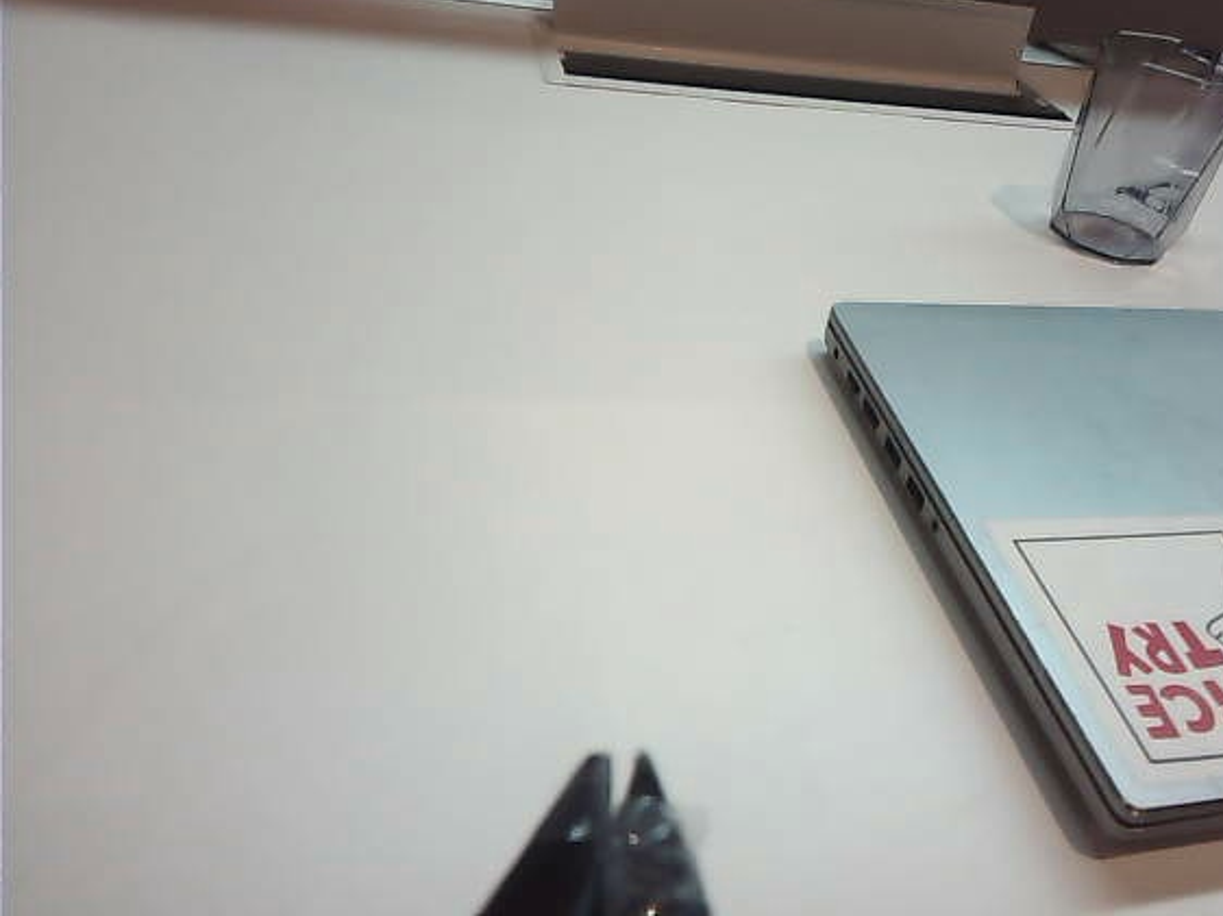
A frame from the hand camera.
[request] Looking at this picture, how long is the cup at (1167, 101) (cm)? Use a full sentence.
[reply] The true length of the cup at (1167, 101), not its pixel size, is 11 cm.
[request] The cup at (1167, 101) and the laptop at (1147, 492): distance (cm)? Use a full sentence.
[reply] A straight line from the cup at (1167, 101) to the laptop at (1147, 492) would be 24 cm long.
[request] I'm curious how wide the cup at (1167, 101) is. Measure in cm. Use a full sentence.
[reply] Side to side, the width of the cup at (1167, 101) is about 7 cm.
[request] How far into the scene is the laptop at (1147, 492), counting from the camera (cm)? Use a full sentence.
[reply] The laptop at (1147, 492) has a depth from the camera of 34 cm.
